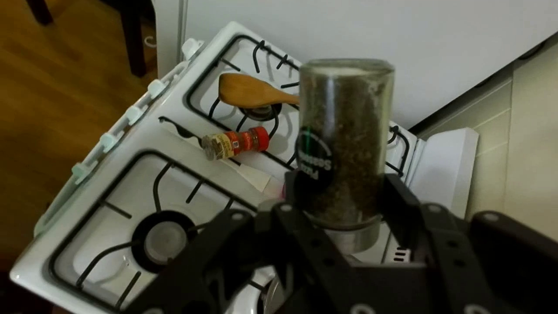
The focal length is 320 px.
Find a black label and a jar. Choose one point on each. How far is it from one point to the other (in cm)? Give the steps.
Black label: at (314, 156), depth: about 14.0 cm
Jar: at (223, 145), depth: about 53.2 cm
Gap across the image: about 11.2 cm
Depth gap = 53.2 - 14.0 = 39.2 cm
Total distance = sqrt(gap across the image^2 + depth gap^2) = sqrt(11.2^2 + 39.2^2) = 40.8 cm
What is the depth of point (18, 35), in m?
1.492
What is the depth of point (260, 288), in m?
0.523
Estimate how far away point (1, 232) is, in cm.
119.7
